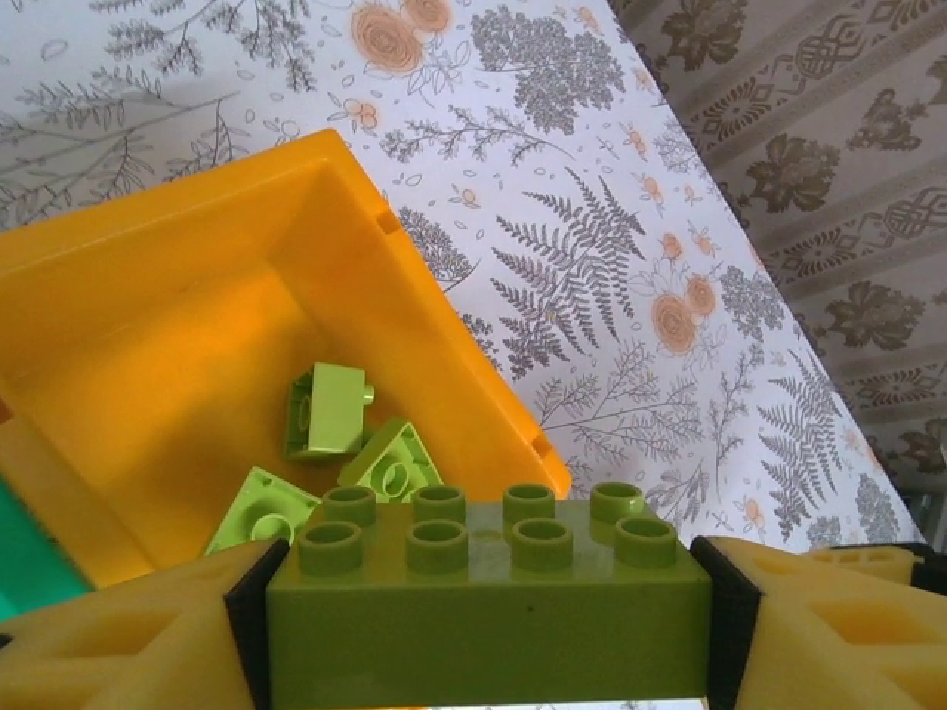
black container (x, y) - Black container not found.
